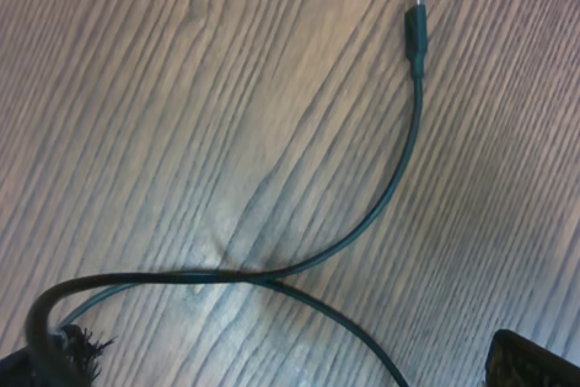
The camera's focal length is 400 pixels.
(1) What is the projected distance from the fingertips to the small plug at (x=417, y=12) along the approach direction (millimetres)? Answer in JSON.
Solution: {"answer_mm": 155}
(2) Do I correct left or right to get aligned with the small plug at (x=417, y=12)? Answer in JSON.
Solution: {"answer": "right"}
